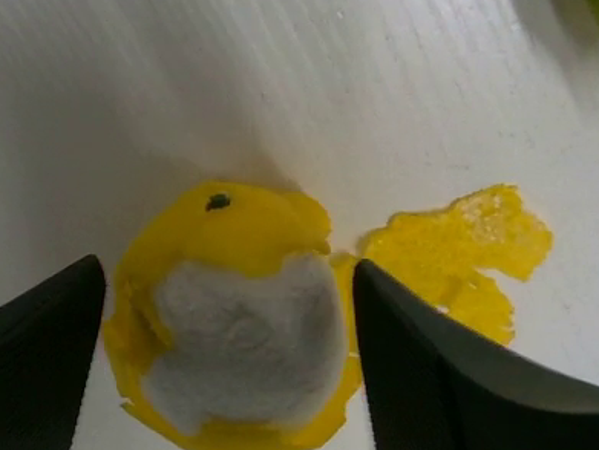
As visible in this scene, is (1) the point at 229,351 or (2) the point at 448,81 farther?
(2) the point at 448,81

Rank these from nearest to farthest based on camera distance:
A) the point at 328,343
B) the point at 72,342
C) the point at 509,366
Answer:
1. the point at 509,366
2. the point at 72,342
3. the point at 328,343

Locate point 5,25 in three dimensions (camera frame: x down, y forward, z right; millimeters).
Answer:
(-50, 144, -74)

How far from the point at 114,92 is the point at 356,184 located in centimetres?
7.1

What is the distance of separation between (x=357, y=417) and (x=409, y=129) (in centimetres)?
10.8

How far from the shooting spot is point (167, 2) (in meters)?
0.144

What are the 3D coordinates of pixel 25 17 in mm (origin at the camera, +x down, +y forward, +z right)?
(-52, 143, -69)

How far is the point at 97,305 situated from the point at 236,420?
42 mm

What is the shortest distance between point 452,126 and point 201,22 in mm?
73

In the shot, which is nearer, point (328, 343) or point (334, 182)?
point (328, 343)

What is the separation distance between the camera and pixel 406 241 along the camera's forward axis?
0.597ft

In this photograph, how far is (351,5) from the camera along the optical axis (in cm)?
14.8

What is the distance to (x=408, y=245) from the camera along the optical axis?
183 mm

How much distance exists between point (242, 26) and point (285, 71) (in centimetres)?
1.6

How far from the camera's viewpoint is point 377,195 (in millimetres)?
175

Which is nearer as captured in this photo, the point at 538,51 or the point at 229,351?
the point at 229,351

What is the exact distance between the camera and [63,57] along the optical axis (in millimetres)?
149

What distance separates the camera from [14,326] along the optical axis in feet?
0.308

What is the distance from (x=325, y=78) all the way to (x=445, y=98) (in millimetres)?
33

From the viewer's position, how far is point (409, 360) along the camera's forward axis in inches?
3.83

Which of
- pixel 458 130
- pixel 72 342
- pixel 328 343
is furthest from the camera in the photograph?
pixel 458 130

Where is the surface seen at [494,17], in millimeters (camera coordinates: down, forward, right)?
(-52, 153, 49)

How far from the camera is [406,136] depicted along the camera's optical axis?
0.167 metres
